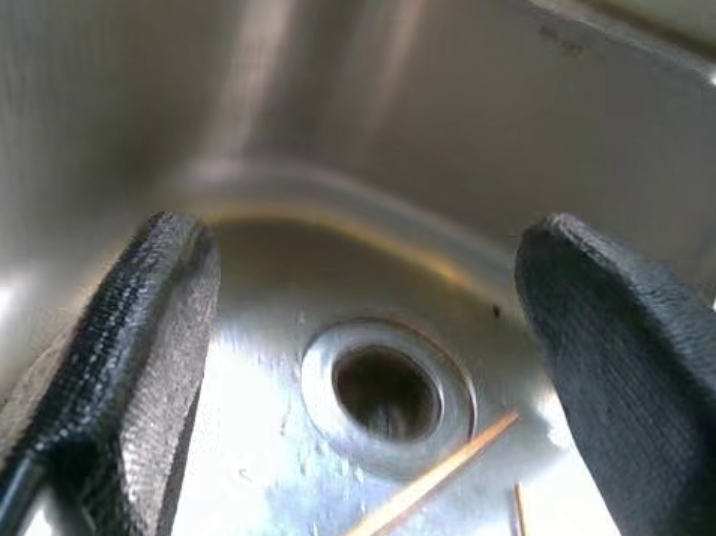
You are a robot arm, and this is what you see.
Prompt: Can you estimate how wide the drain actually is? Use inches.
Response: 3.8

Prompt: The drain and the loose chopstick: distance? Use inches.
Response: 2.2

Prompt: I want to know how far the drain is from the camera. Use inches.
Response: 14.4

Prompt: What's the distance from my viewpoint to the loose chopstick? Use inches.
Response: 12.7

